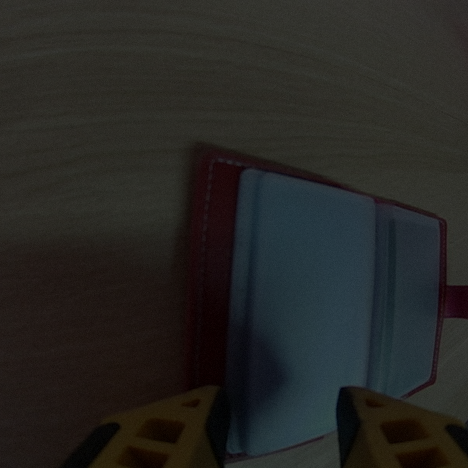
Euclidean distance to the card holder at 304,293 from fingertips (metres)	0.035
